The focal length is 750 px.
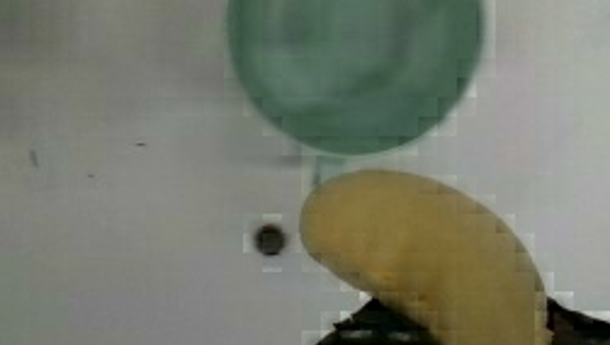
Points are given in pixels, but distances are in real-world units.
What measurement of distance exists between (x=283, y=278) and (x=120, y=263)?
0.091 meters

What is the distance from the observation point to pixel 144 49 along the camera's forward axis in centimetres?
41.3

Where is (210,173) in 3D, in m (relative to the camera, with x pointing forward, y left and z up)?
(0.421, 0.053, -0.001)

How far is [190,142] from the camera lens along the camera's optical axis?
0.421 metres

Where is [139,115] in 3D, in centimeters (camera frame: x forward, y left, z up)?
(41.9, 9.2, 3.2)

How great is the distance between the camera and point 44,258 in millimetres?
422

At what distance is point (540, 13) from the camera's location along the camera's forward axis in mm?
423

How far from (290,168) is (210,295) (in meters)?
0.083

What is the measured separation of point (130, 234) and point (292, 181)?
96 mm

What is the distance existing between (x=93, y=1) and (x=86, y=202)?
11.0 cm

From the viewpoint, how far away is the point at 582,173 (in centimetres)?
41.3

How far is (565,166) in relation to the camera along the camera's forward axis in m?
0.414

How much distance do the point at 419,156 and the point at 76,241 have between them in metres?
0.197

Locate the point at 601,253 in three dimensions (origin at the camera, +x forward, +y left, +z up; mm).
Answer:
(408, -163, -45)

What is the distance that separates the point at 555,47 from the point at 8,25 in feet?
0.992

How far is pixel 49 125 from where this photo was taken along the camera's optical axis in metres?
0.423

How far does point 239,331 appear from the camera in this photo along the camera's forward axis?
410 mm

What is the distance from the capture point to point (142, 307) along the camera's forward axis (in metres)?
0.416
